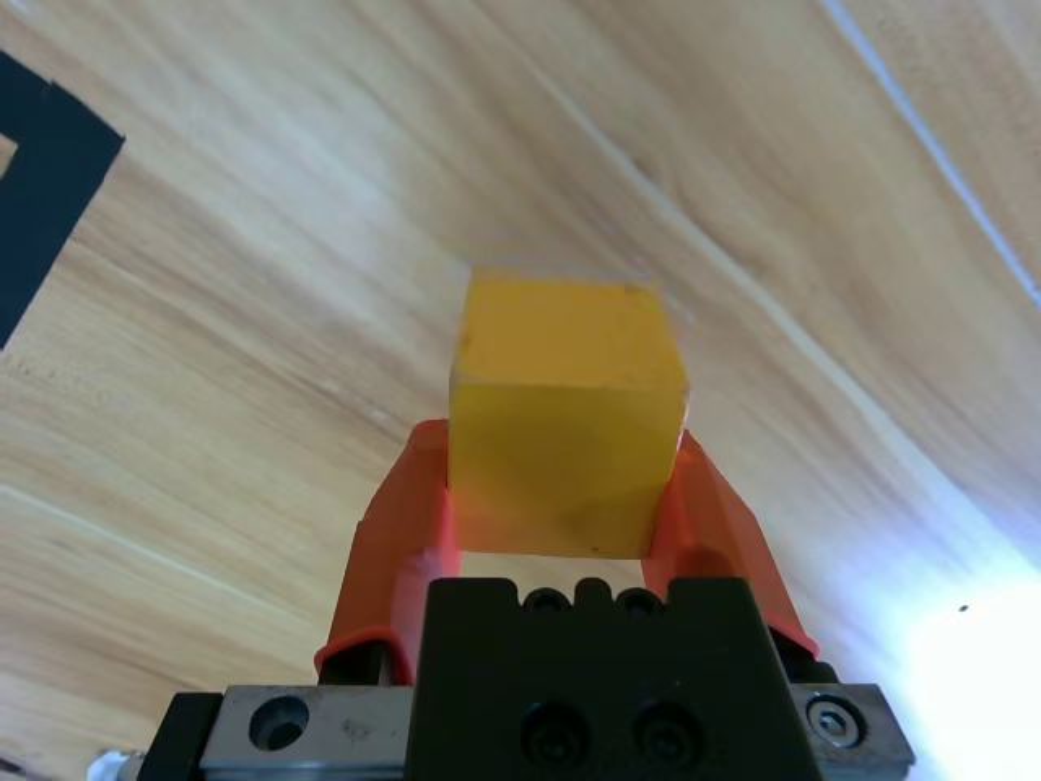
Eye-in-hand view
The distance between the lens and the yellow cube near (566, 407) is 112 millimetres.
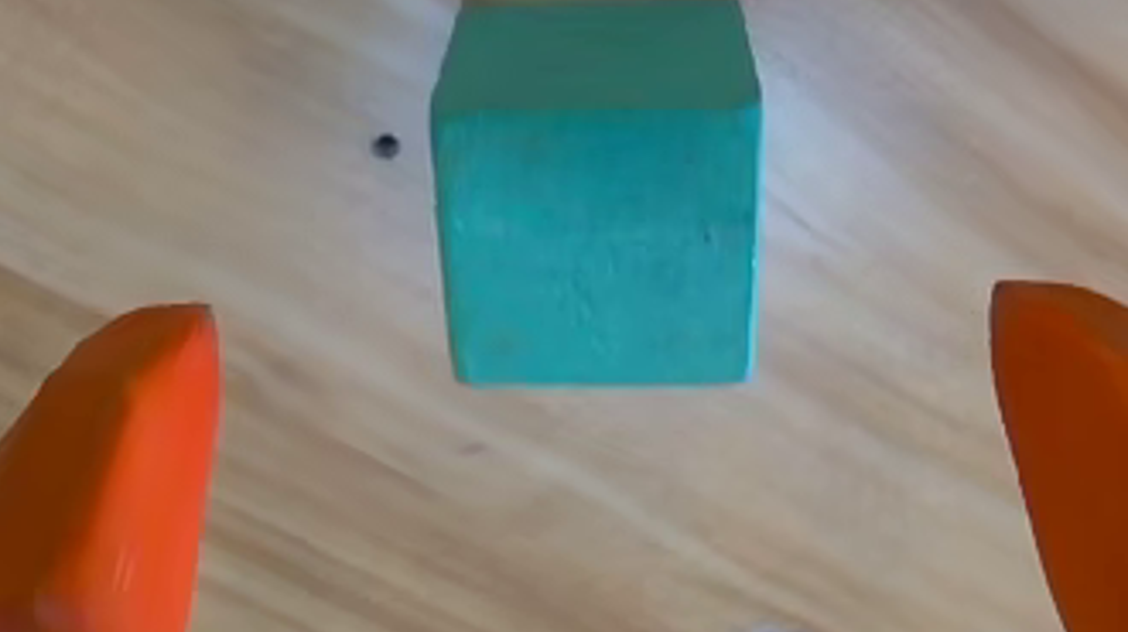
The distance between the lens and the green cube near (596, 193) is 164 millimetres.
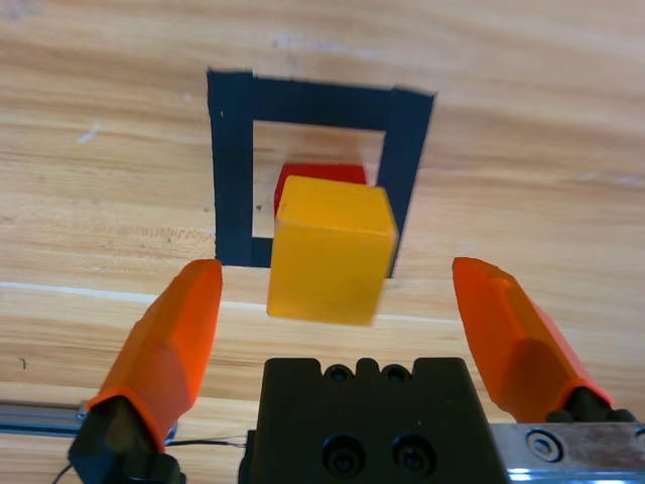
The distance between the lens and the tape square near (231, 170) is 197 millimetres.
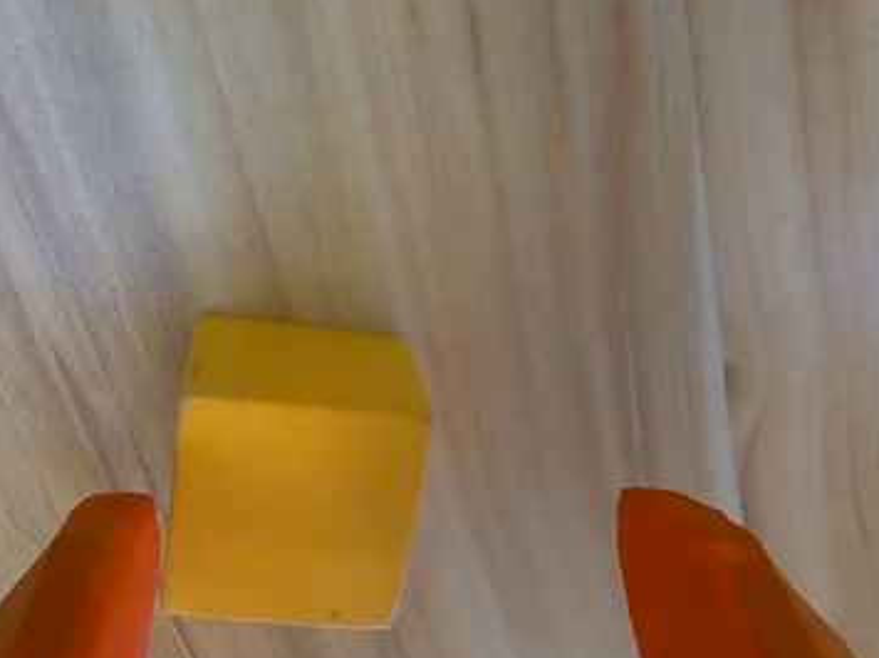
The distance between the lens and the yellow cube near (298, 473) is 152 millimetres.
